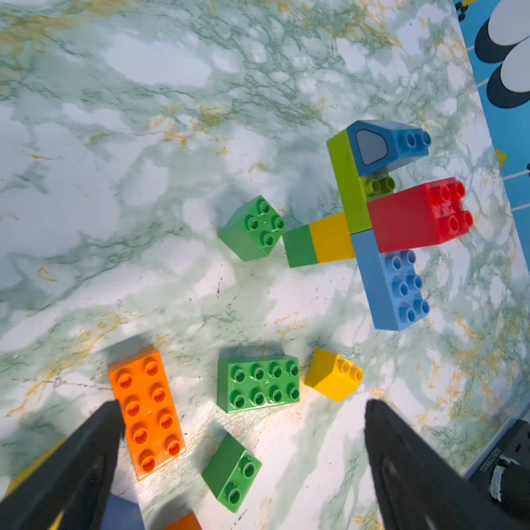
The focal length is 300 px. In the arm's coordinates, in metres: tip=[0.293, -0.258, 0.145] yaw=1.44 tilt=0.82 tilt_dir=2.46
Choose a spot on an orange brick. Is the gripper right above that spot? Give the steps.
Orange brick: pixel (137, 376)
Spot straight below the gripper: (154, 367)
Offset right in the image ≈ -0.009 m
Offset up in the image ≈ -0.005 m
Image right, in the arm's axes = (cos(yaw), sin(yaw)) = (cos(1.44), sin(1.44)) = (0.130, 0.991)
Image up, in the arm's axes = (-sin(yaw), cos(yaw)) = (-0.991, 0.130)
Move = offset right · image right + offset up · image up = -0.009 · (0.130, 0.991) + (-0.005) · (-0.991, 0.130) = (0.004, -0.010) m
Goal = tip + move = (0.293, -0.258) + (0.004, -0.010) = (0.297, -0.268) m
Distance to move = √(0.004² + (-0.010)²) = 0.011 m
Lined up (within 0.02 m)? 0.011 < 0.02, so yes
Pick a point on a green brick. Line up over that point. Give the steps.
Green brick: pixel (234, 466)
Spot straight below the gripper: (154, 367)
Offset right in the image ≈ 0.055 m
Offset up in the image ≈ -0.062 m
Image right, in the arm's axes = (cos(yaw), sin(yaw)) = (cos(1.44), sin(1.44)) = (0.130, 0.991)
Image up, in the arm's axes = (-sin(yaw), cos(yaw)) = (-0.991, 0.130)
Move = offset right · image right + offset up · image up = 0.055 · (0.130, 0.991) + (-0.062) · (-0.991, 0.130) = (0.069, 0.046) m
Goal = tip + move = (0.293, -0.258) + (0.069, 0.046) = (0.362, -0.212) m
Distance to move = √(0.069² + 0.046²) = 0.083 m
Lined up already (within 0.02 m)? 0.083 ≥ 0.02, so no
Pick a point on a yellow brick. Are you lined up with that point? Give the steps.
Yellow brick: pixel (334, 376)
Spot straight below the gripper: (154, 367)
Offset right in the image ≈ 0.147 m
Offset up in the image ≈ -0.018 m
Image right, in the arm's axes = (cos(yaw), sin(yaw)) = (cos(1.44), sin(1.44)) = (0.130, 0.991)
Image up, in the arm's axes = (-sin(yaw), cos(yaw)) = (-0.991, 0.130)
Move = offset right · image right + offset up · image up = 0.147 · (0.130, 0.991) + (-0.018) · (-0.991, 0.130) = (0.037, 0.143) m
Goal = tip + move = (0.293, -0.258) + (0.037, 0.143) = (0.330, -0.115) m
Distance to move = √(0.037² + 0.143²) = 0.148 m
Lined up (within 0.02 m)? 0.148 ≥ 0.02, so no
